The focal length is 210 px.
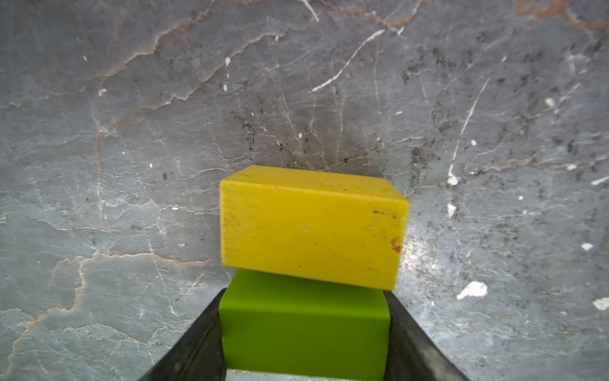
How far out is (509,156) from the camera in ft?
0.270

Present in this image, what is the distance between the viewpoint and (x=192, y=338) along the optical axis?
0.229 feet

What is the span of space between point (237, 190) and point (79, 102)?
0.098 metres

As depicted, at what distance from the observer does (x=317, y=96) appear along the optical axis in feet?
0.282

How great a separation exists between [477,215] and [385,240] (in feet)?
0.174

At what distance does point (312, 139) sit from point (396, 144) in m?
0.034

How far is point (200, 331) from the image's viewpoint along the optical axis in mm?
73

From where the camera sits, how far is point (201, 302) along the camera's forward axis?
0.382ft

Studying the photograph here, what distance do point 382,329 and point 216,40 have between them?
0.386 feet

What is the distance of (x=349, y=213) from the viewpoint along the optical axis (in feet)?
0.212

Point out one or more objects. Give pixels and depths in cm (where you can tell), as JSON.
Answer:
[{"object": "grey floor", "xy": [132, 132], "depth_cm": 10.0}, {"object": "green brick", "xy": [303, 330]}]

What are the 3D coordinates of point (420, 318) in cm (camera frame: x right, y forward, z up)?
(5.6, 10.2, -6.2)

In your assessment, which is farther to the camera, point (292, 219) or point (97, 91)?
point (97, 91)

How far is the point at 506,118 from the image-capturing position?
0.261ft

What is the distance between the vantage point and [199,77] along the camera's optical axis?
9.0 cm

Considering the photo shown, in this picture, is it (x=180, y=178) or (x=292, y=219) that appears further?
(x=180, y=178)

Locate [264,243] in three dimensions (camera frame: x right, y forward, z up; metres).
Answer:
(-0.013, 0.070, -0.019)
